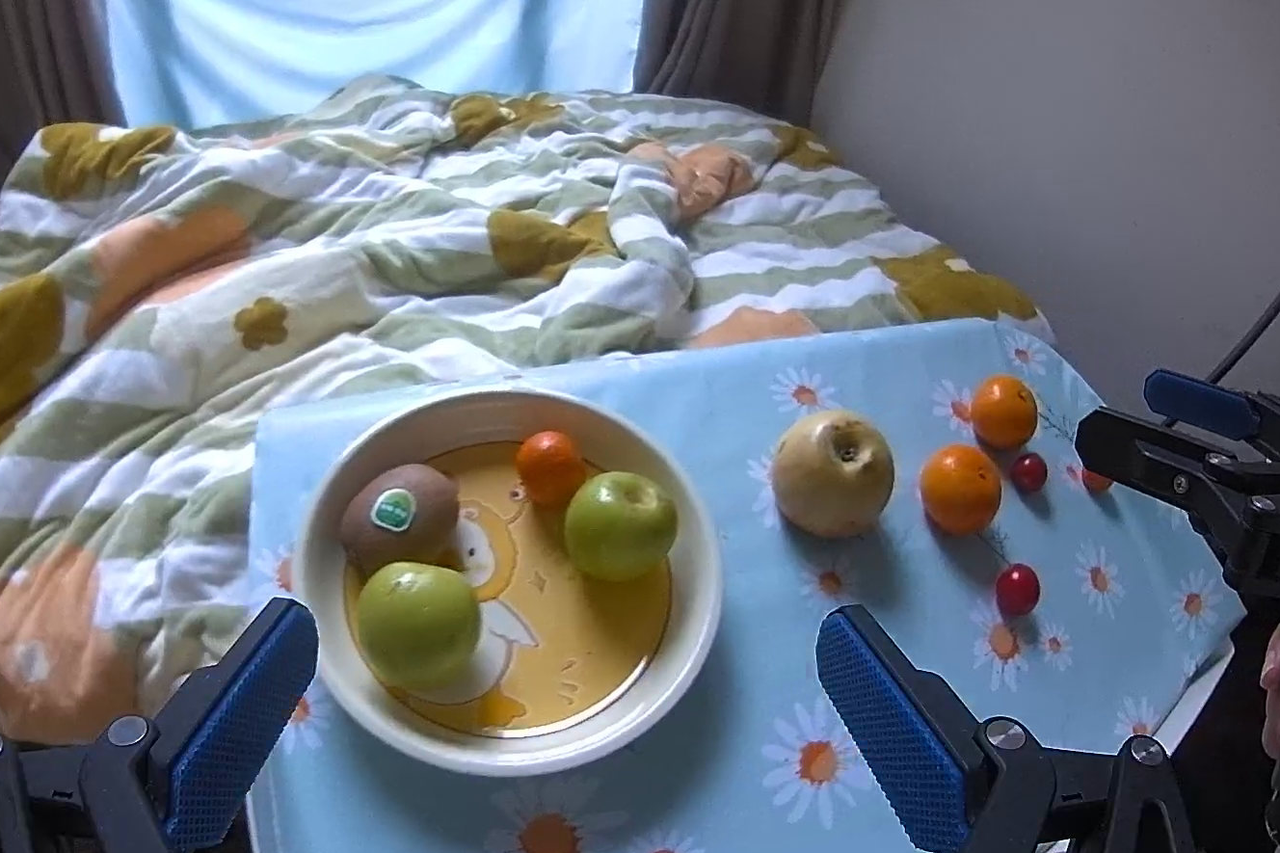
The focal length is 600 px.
From the camera's view, the space between the green apple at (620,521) and the large orange at (962,487) lies on which side of the large orange at (962,487), right or left?
Left
If you cropped inward from the left edge of this photo, which would be cut off first, the green apple or the large orange at (962,487)?
The green apple
